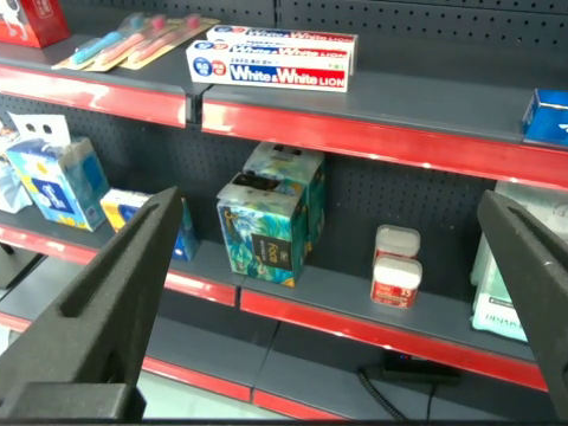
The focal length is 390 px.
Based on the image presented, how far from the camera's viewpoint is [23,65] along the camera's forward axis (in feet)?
1.84

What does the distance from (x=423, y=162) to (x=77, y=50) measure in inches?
19.72

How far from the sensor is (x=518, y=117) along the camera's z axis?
430 mm

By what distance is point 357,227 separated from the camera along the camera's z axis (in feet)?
2.76

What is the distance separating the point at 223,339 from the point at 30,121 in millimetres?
644

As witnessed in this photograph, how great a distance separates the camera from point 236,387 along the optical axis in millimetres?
927

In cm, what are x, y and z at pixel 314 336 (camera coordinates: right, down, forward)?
(8.0, 32.4, 101.4)

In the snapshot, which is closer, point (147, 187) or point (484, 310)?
point (484, 310)

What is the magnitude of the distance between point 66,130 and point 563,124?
78.7cm

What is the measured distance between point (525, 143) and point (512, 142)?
0.042 ft

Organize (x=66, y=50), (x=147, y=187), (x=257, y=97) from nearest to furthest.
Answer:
(x=257, y=97) → (x=66, y=50) → (x=147, y=187)

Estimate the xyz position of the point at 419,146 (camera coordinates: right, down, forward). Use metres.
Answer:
(0.149, -0.073, 0.422)

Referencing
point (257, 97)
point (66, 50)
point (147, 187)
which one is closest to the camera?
point (257, 97)

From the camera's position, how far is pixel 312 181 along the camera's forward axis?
0.70 metres

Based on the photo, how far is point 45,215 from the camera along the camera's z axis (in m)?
0.85

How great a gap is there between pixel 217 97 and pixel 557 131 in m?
0.38

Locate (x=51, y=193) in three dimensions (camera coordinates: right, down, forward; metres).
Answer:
(-0.458, -0.038, 0.790)

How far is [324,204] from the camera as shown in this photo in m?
0.81

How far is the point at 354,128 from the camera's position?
1.431 ft

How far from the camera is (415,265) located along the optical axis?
26.26 inches

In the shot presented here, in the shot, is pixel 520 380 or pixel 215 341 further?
pixel 215 341

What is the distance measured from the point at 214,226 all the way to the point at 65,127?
13.23 inches

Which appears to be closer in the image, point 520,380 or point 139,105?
point 139,105
